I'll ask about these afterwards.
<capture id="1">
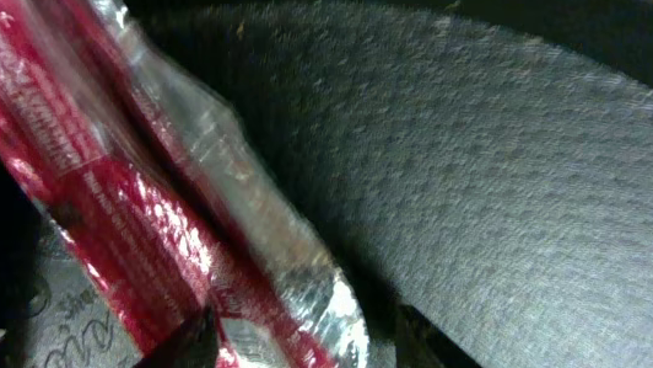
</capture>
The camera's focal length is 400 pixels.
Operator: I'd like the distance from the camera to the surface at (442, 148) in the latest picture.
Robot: around 4.0 inches
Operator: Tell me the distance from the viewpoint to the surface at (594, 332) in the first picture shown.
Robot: around 4.4 inches
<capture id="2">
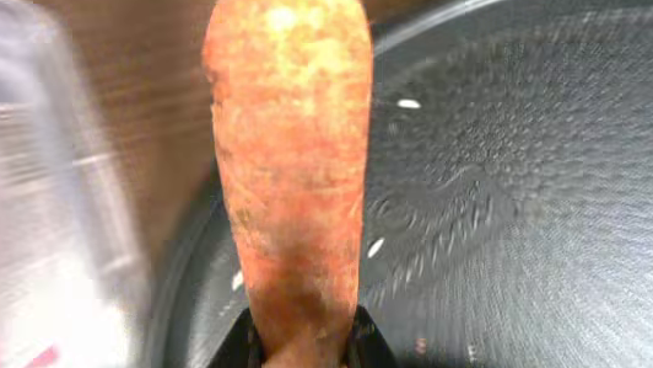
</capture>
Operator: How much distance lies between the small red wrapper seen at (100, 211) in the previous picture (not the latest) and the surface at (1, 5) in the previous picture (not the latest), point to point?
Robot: around 2.1 inches
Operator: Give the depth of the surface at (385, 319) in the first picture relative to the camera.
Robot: around 4.3 inches
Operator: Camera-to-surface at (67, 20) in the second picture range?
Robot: around 6.2 inches
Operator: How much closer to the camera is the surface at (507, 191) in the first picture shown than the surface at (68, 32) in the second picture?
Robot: 2.2 inches
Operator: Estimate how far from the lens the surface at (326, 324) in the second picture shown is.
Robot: around 3.1 inches
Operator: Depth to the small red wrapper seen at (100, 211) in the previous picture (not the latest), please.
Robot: around 3.8 inches
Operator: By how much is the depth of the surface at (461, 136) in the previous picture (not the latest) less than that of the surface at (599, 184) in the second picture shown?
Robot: 1.0 inches
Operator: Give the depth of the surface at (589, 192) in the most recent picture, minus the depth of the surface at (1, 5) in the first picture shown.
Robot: 1.4 inches
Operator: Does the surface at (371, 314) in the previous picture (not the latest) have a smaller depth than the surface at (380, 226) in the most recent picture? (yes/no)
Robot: yes
